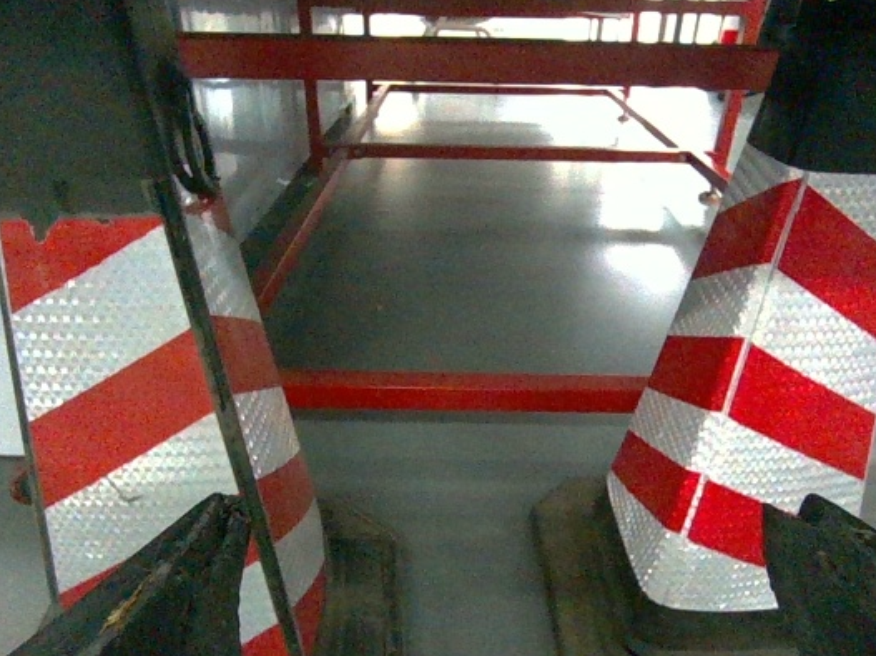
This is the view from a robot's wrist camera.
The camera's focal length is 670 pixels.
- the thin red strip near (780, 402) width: 5.9cm.
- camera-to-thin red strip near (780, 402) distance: 55.0cm.
